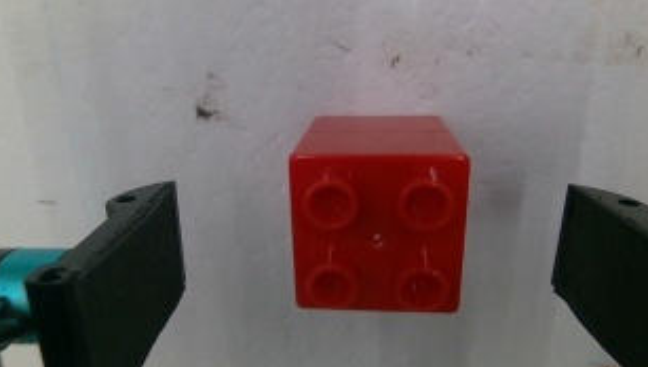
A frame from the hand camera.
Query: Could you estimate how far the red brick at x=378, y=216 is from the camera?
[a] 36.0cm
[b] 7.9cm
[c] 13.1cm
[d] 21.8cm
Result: [b]
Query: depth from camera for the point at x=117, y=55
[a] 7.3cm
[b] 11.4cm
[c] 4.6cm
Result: [b]
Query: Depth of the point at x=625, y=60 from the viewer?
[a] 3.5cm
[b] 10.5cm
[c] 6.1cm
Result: [b]
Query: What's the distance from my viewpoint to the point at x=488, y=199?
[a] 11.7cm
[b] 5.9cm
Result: [a]
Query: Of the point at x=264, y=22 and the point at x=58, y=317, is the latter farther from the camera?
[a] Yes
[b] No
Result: [b]
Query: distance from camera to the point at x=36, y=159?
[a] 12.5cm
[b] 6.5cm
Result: [a]
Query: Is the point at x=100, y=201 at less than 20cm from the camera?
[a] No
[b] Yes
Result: [b]
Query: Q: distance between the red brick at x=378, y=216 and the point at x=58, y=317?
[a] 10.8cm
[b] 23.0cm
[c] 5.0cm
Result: [c]
